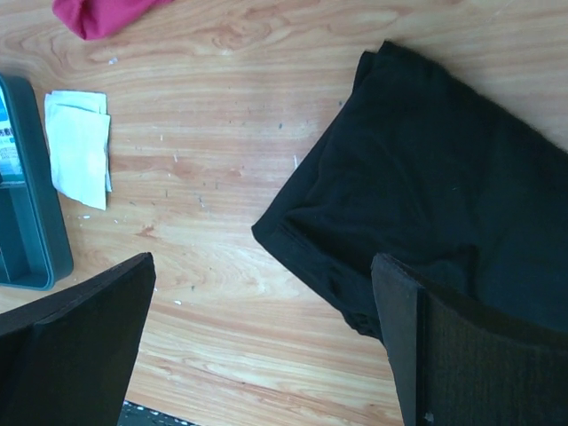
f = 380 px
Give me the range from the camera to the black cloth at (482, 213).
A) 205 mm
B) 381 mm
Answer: A) 205 mm
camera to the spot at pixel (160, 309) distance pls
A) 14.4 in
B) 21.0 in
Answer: A) 14.4 in
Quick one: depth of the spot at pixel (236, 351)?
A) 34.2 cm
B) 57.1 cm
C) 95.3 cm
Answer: A) 34.2 cm
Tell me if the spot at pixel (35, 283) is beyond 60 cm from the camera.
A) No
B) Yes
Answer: A) No
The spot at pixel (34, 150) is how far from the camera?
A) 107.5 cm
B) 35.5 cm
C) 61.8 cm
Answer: B) 35.5 cm
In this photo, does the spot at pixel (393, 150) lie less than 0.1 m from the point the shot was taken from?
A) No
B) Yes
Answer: A) No
